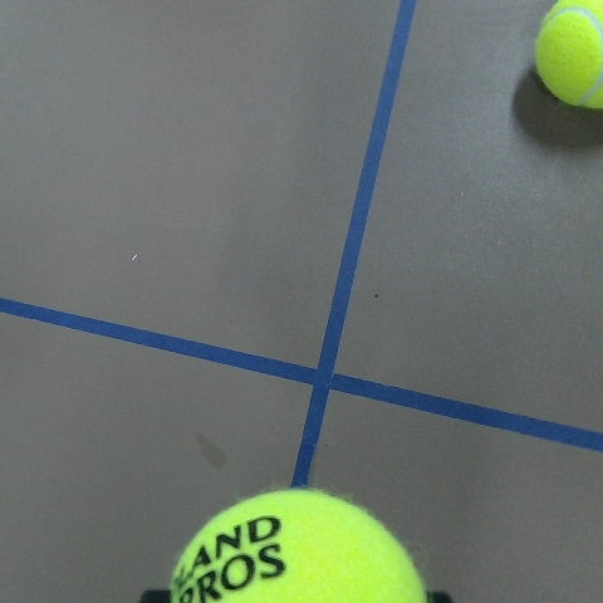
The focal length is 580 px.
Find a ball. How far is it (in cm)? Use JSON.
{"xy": [285, 545], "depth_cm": 15.0}
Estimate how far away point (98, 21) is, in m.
0.45
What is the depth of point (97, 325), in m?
0.40
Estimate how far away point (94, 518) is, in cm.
37.8
